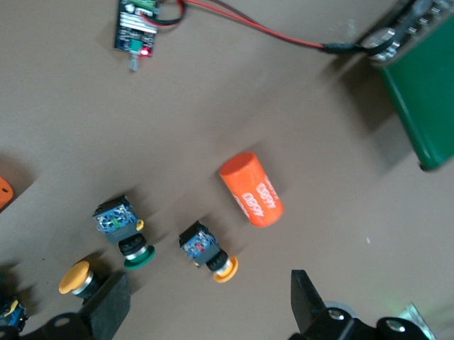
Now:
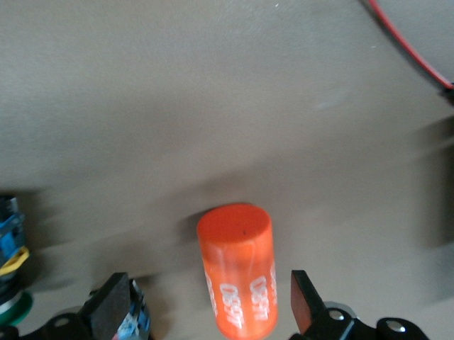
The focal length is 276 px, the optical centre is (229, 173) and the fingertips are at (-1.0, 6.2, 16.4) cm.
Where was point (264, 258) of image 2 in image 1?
[258, 173]
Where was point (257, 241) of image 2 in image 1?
[250, 165]
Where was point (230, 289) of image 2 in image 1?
[248, 195]
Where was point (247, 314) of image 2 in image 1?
[263, 206]
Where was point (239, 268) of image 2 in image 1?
[247, 182]
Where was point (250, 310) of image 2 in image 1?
[263, 203]
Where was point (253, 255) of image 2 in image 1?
[251, 173]
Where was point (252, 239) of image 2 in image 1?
[247, 165]
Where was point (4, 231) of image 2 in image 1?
[130, 210]
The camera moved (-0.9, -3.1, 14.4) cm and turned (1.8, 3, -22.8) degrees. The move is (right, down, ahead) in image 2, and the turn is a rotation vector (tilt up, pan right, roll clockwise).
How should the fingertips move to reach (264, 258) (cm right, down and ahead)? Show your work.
In image 1: (258, 173)
Lens distortion: small
With the camera's turn undone = (258, 173) rotated by (-1.8, -3, 22.8) degrees = (240, 190)
Shift in y = 190 - 258 = -68 px
Pixels from centre = 190 - 173 = 17 px
Depth = (focal length * move down - pixels from centre * move ahead) / shift = (276 * (-3.1) - 17 * 14.4) / (-68) = (-855.6 - 244.8) / (-68) = -1100.4 / (-68) = 16.2 cm
Right of the camera = (x - centre x) * depth / focal length = (264 - 229) * 16.2 / 276 = 2.1 cm
Down from the camera = (y - centre y) * depth / focal length = (258 - 173) * 16.2 / 276 = 5.0 cm
From the fingertips = (right, down, depth) - fingertips = (2.1, 5.0, 16.2) - (-1.0, 6.2, 16.4) = (3.1, -1.2, -0.2) cm
If I closed now, would that point be between the fingertips? maybe
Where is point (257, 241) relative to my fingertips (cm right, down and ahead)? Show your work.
In image 1: (250, 165)
Lens distortion: small
With the camera's turn undone = (250, 165) rotated by (-1.8, -3, 22.8) degrees = (236, 179)
Shift in y = 179 - 241 = -62 px
Pixels from centre = 179 - 173 = 6 px
Depth = (focal length * move down - pixels from centre * move ahead) / shift = (276 * (-3.1) - 6 * 14.4) / (-62) = (-855.6 - 86.4) / (-62) = -942 / (-62) = 15.2 cm
Right of the camera = (x - centre x) * depth / focal length = (257 - 229) * 15.2 / 276 = 1.5 cm
Down from the camera = (y - centre y) * depth / focal length = (241 - 173) * 15.2 / 276 = 3.7 cm
From the fingertips = (right, down, depth) - fingertips = (1.5, 3.7, 15.2) - (-1.0, 6.2, 16.4) = (2.5, -2.5, -1.2) cm
If I closed now, would that point be between the fingertips? no
